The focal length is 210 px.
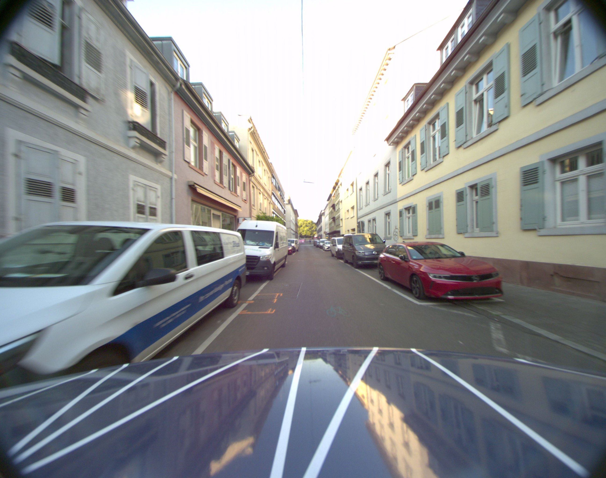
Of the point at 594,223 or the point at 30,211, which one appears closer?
the point at 30,211

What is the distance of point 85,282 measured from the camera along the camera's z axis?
1999 mm

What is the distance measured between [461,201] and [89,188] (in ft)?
39.2

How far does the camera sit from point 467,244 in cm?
820

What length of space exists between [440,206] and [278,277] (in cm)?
815

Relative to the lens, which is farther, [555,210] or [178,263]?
[555,210]

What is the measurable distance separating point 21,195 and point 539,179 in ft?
38.0

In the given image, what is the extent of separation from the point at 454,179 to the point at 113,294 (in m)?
10.9

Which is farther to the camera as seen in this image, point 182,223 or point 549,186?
point 182,223

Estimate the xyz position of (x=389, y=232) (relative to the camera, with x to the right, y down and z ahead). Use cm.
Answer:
(668, -71, 1665)

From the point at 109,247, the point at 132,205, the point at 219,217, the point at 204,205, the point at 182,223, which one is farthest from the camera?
the point at 219,217

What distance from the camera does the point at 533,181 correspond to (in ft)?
18.8

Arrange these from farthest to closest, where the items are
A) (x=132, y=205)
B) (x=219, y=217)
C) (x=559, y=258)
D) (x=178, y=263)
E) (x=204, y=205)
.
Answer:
(x=219, y=217) → (x=204, y=205) → (x=132, y=205) → (x=559, y=258) → (x=178, y=263)

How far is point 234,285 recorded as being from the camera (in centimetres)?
537

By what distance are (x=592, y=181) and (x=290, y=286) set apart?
8.16m

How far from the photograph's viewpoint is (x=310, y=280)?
9.17 m

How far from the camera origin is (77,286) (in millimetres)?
2040

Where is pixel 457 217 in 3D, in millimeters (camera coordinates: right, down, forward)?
(6205, -951, 8592)

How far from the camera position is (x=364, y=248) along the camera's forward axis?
455 inches

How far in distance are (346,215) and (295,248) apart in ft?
32.2

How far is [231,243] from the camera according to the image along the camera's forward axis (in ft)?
16.8

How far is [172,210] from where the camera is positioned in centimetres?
837

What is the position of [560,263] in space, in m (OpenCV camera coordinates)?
(6.22, 0.54, 5.16)
